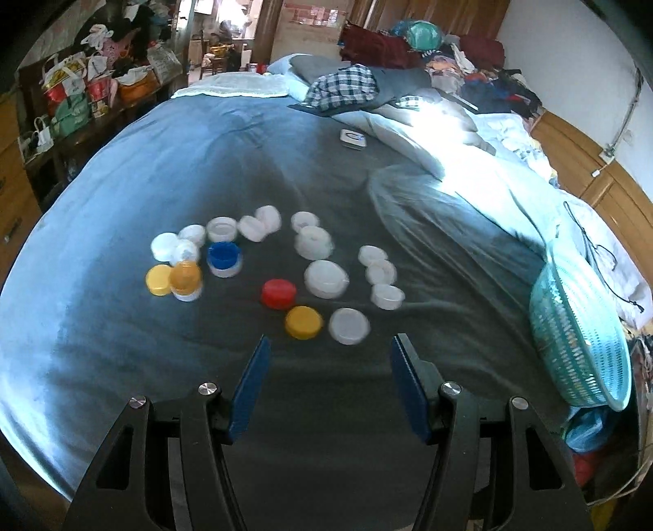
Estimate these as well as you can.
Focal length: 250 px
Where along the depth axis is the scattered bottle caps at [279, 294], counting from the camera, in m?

~0.213 meters

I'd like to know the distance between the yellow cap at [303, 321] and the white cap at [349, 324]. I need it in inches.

~1.5 inches

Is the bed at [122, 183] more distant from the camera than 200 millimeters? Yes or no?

yes

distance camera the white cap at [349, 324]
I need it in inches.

~8.4 inches

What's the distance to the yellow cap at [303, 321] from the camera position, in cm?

~20.5 centimeters

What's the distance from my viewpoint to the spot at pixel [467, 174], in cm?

~54.0 centimeters

